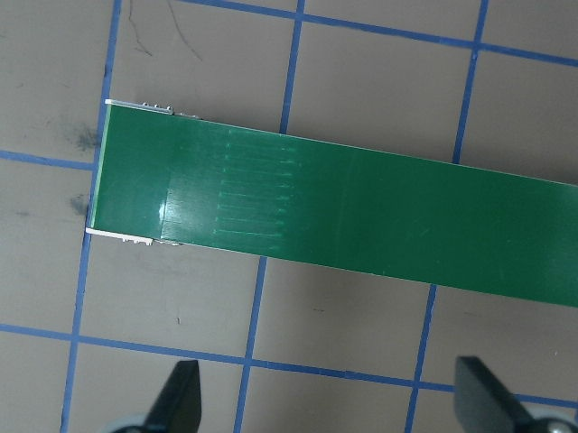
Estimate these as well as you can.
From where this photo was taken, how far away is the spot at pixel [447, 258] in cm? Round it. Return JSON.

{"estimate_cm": 52}

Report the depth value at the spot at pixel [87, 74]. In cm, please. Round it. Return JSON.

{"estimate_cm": 56}

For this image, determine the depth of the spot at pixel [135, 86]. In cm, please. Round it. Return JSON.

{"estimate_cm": 56}

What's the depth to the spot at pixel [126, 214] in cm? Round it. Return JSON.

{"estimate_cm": 50}

